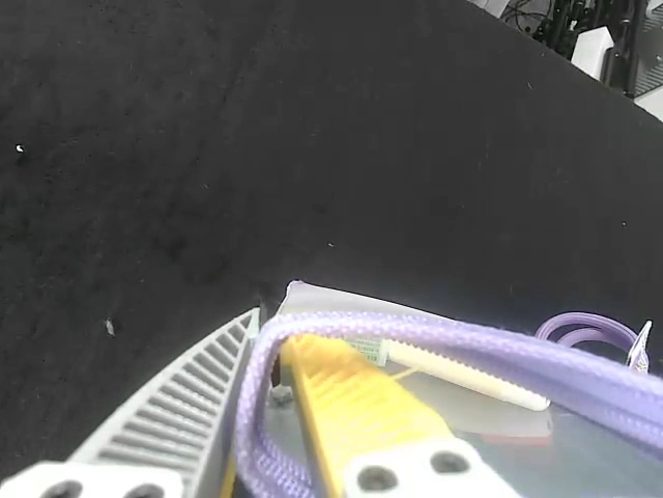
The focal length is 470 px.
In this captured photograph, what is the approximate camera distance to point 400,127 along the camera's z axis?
1.042ft

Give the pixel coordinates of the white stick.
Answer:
(465,375)

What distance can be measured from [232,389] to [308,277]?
0.622 feet

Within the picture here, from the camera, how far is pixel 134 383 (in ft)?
0.854

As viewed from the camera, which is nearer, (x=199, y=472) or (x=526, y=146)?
(x=199, y=472)

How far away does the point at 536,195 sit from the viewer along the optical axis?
0.333 m

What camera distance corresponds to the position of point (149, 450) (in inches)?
3.16

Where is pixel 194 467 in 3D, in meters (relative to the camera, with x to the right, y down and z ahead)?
(-0.021, 0.037, 0.078)

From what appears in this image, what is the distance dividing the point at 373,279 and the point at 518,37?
21.3cm

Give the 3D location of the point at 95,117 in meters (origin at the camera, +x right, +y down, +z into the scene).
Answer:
(-0.130, -0.072, 0.275)

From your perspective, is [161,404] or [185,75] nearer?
[161,404]

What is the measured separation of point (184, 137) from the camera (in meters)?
0.285

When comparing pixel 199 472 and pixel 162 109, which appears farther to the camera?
pixel 162 109

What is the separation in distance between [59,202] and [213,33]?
139mm

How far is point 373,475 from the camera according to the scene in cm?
7.3

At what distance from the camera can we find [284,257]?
0.288 m

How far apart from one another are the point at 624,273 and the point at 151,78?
0.347 m

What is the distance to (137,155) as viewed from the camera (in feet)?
0.908
